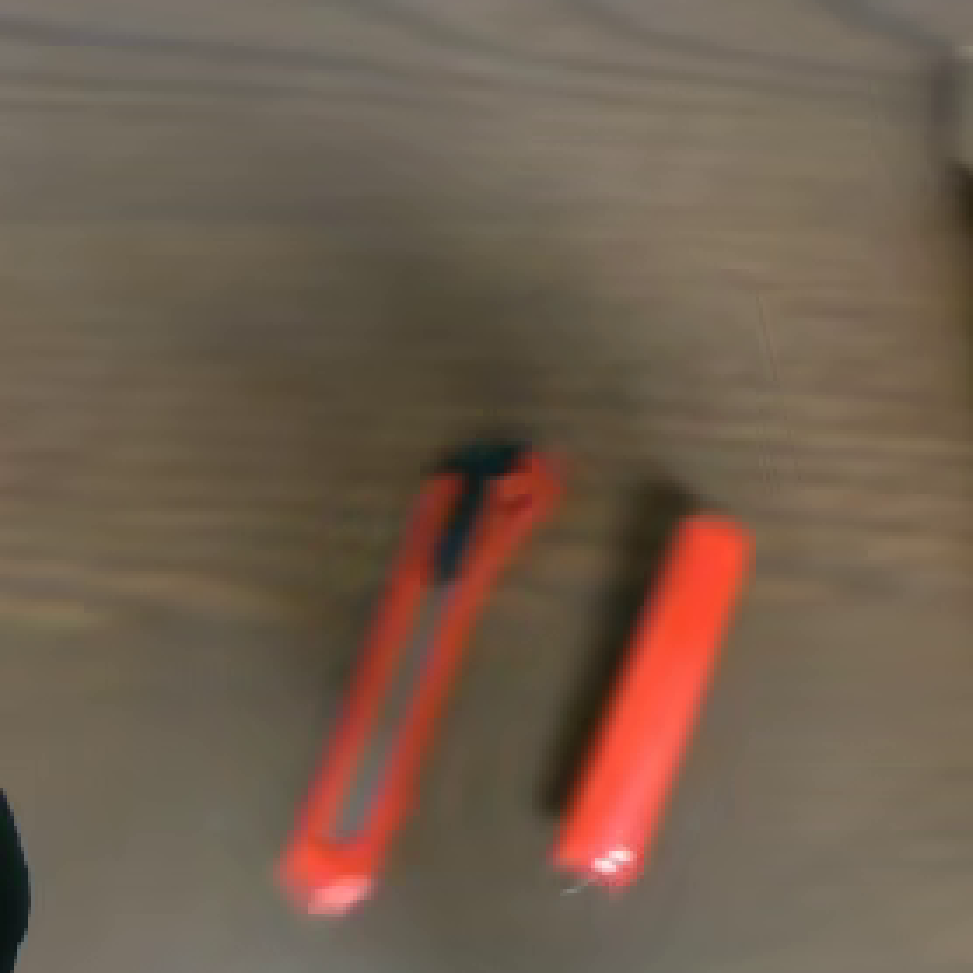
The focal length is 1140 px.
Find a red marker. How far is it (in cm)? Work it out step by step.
Position in the image: (614, 817)
Edge pixels: (590, 880), (724, 519)
Apparent size = √((724 − 590)² + (880 − 519)²) = 385 px
Actual size ≈ 10.4 cm
Distance = focal length × actual size / apparent size = 1140 × 10.4 / 385 = 30.8 cm
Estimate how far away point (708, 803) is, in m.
0.333
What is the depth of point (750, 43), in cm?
44.6
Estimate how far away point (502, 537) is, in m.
0.349
